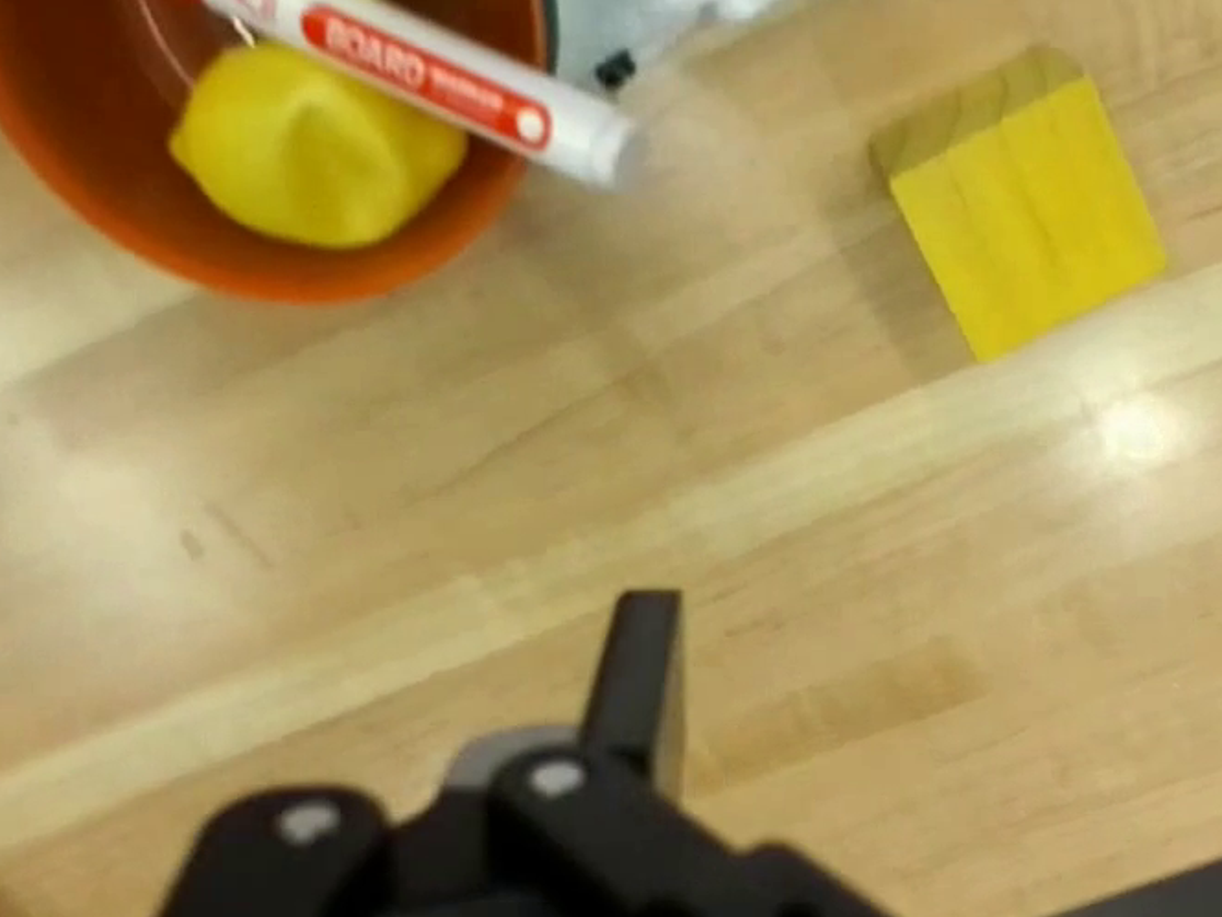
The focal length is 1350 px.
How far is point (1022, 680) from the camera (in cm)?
42.9
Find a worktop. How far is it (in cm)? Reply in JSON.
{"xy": [775, 542], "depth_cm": 40.2}
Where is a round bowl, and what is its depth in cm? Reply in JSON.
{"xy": [11, 83], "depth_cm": 28.4}
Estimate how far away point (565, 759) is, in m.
0.12
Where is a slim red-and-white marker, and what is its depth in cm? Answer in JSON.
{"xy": [372, 46], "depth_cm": 26.9}
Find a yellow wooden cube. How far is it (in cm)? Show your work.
Position in the image: (1033, 220)
Endpoints: (919, 251), (1121, 148)
Span in the image = √((1121 − 919)² + (251 − 148)²) = 227 px
Actual span ≈ 5.1 cm
Depth = focal length × actual span ÷ span in the image = 1350 × 5.1 ÷ 227 = 30.3 cm
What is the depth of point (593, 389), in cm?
37.8
